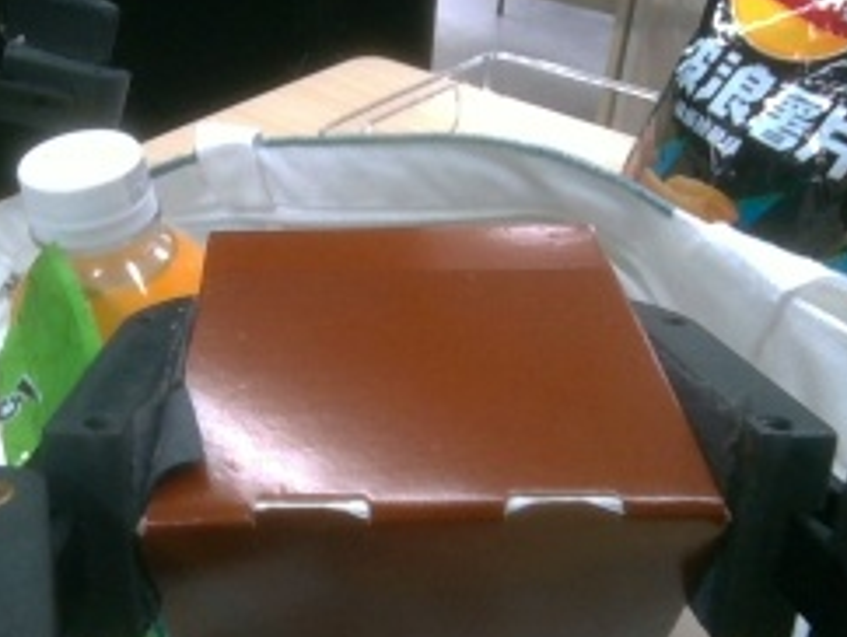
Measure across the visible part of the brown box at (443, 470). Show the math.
Physical size ~ 5.3 cm
Endpoints: (175, 476), (703, 466)
Size in pixels = sqrt((703 - 175)**2 + (476 - 466)**2) = 528 px
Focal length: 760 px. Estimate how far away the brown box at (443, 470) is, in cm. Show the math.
Depth = focal length * physical size / size in pixels = 760 * 5.3 / 528 = 7.6 cm
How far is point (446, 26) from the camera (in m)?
2.496
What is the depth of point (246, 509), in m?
0.073
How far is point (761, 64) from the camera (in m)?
0.287
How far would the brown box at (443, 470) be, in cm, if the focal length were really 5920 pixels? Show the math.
Depth = focal length * physical size / size in pixels = 5920 * 5.3 / 528 = 59.4 cm
